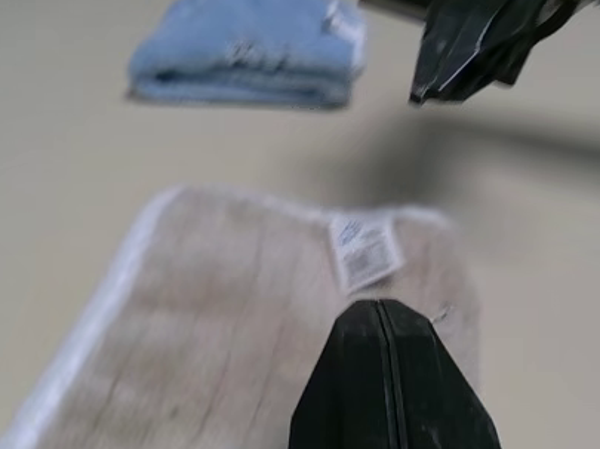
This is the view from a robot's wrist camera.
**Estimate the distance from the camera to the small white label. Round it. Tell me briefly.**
It's about 9 inches away.

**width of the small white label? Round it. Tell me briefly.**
1 inch

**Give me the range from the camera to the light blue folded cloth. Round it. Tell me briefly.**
Somewhere near 15 inches.

